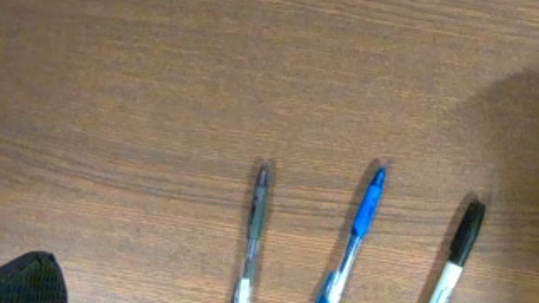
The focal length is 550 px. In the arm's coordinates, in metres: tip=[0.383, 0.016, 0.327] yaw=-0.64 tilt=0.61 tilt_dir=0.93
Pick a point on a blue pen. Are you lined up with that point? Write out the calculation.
Blue pen: pixel (327, 302)
Where the gripper would land if lowered straight down: (329, 195)
Offset right in the image ≈ 0.000 m
Offset up in the image ≈ -0.080 m
Image right, in the arm's axes = (cos(yaw), sin(yaw)) = (cos(-0.64), sin(-0.64)) = (0.802, -0.597)
Image up, in the arm's axes = (-sin(yaw), cos(yaw)) = (0.597, 0.802)
Move = offset right · image right + offset up · image up = 0.000 · (0.802, -0.597) + (-0.080) · (0.597, 0.802) = (-0.048, -0.064) m
Goal = tip + move = (0.383, 0.016) + (-0.048, -0.064) = (0.335, -0.048) m
Distance to move = √((-0.048)² + (-0.064)²) = 0.080 m
Lined up (within 0.02 m)? 0.080 ≥ 0.02, so no
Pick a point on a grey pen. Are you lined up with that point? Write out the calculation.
Grey pen: pixel (246, 283)
Where the gripper would land if lowered straight down: (329, 195)
Offset right in the image ≈ -0.063 m
Offset up in the image ≈ -0.068 m
Image right, in the arm's axes = (cos(yaw), sin(yaw)) = (cos(-0.64), sin(-0.64)) = (0.802, -0.597)
Image up, in the arm's axes = (-sin(yaw), cos(yaw)) = (0.597, 0.802)
Move = offset right · image right + offset up · image up = -0.063 · (0.802, -0.597) + (-0.068) · (0.597, 0.802) = (-0.091, -0.017) m
Goal = tip + move = (0.383, 0.016) + (-0.091, -0.017) = (0.292, -0.001) m
Distance to move = √((-0.091)² + (-0.017)²) = 0.093 m
Lined up (within 0.02 m)? 0.093 ≥ 0.02, so no
